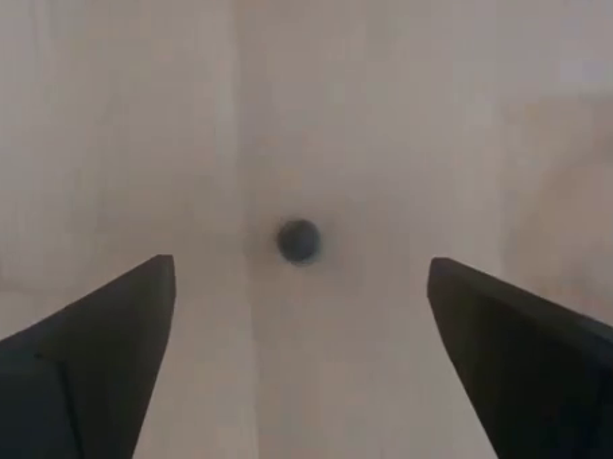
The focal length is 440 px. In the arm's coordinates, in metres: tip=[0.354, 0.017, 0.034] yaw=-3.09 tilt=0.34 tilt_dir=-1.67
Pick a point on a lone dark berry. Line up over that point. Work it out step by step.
Lone dark berry: at (298, 238)
Going straight down, the gripper lands at: (283, 267)
Error right in the image: about 0.006 m
Error up in the image: about 0.010 m
Image right, in the arm's axes = (cos(yaw), sin(yaw)) = (cos(-3.09), sin(-3.09)) = (-0.999, -0.052)
Image up, in the arm's axes = (-sin(yaw), cos(yaw)) = (0.052, -0.999)
Move = error right * image right + error up * image up = 0.006 * (-0.999, -0.052) + 0.010 * (0.052, -0.999) = (-0.005, -0.010) m
Target = tip + move = (0.354, 0.017) + (-0.005, -0.010) = (0.349, 0.007) m
Distance to move = sqrt((-0.005)^2 + (-0.010)^2) = 0.011 m
Lined up to begin with (within 0.02 m)? 0.011 < 0.02, so yes
